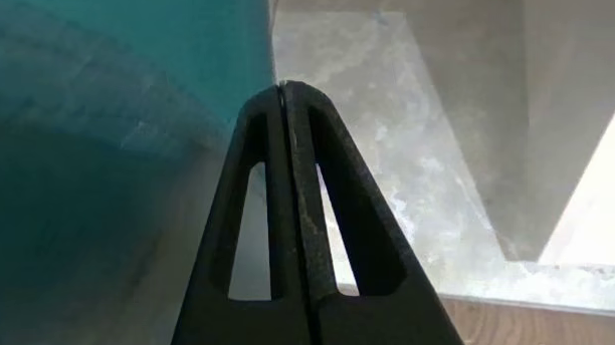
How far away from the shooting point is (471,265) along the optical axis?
0.809 m

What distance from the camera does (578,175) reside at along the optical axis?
1.792ft

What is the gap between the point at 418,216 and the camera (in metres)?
0.842

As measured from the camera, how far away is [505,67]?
3.046 feet

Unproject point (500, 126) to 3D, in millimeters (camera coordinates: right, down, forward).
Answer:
(251, -62, 886)

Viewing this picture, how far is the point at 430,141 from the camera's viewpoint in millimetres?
890

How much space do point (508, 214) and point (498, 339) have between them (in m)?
0.154

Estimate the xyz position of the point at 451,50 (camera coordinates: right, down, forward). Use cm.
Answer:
(20.4, -17.6, 95.1)

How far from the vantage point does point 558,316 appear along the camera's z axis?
0.776 m

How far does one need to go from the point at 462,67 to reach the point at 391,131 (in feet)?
0.471

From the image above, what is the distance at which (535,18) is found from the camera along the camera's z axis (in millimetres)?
787

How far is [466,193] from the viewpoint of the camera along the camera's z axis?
33.48 inches

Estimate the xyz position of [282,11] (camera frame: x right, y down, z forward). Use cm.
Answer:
(-4.1, -25.6, 102.3)

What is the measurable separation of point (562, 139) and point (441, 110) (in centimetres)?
30.6

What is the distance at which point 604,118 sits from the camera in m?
0.477
